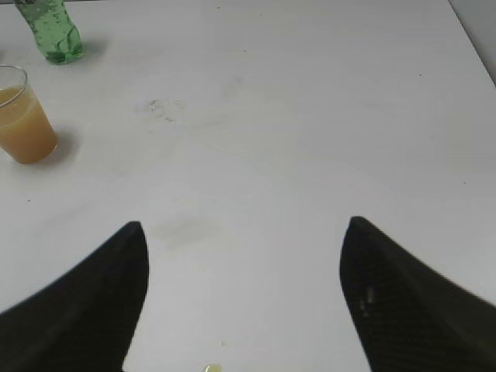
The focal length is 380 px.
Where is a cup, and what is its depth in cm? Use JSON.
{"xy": [28, 137], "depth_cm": 41.1}
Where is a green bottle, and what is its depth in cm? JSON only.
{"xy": [56, 32], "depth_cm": 52.5}
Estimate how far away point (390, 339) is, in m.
0.091
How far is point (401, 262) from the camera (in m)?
0.093
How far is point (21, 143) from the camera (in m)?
0.411
